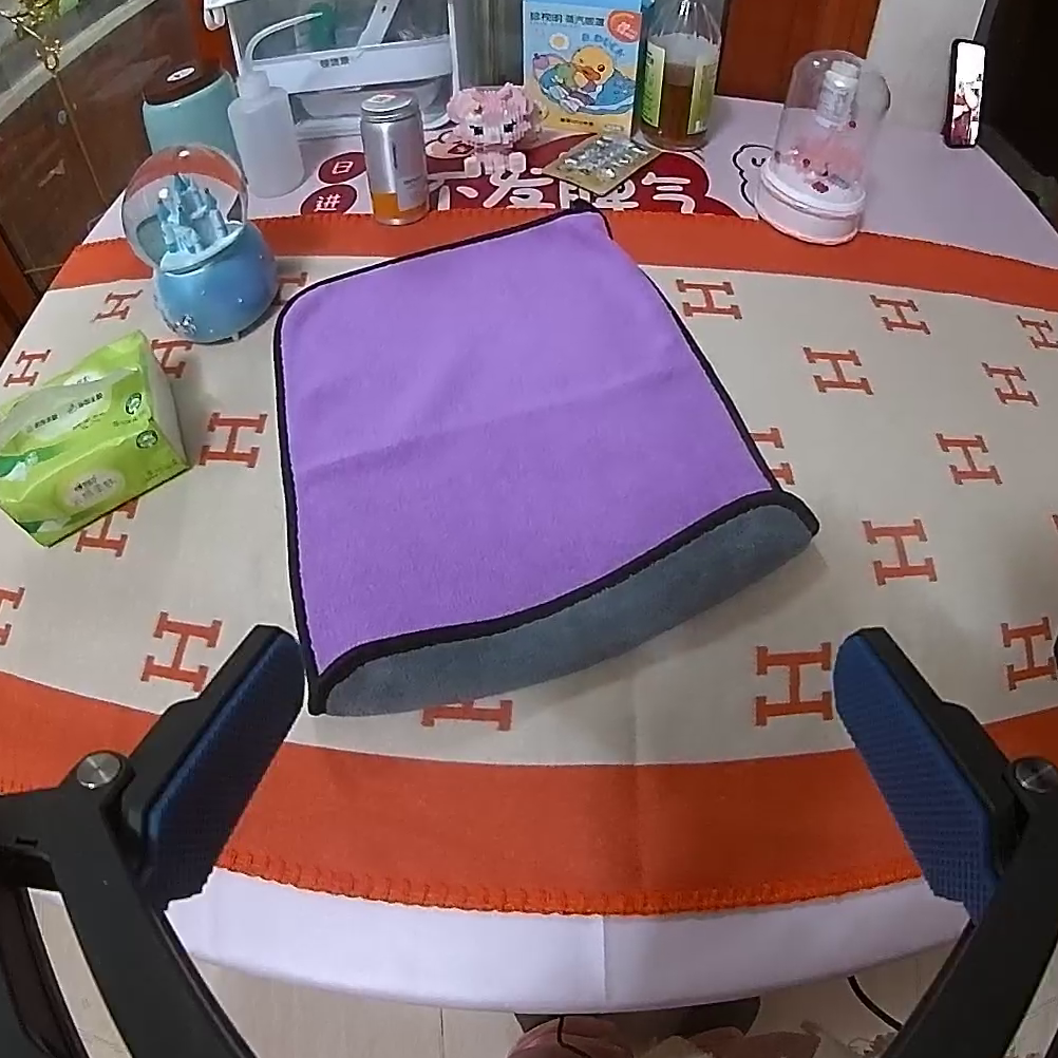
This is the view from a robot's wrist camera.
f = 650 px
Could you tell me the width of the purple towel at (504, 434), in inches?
Maybe 11.6 in.

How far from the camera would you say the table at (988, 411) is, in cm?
Estimated at 43.9 cm.

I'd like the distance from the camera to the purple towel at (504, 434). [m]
0.407 m.

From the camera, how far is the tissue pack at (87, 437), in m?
Its depth is about 0.329 m.

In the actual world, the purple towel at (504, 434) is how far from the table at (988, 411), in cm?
That's roughly 37.9 cm.

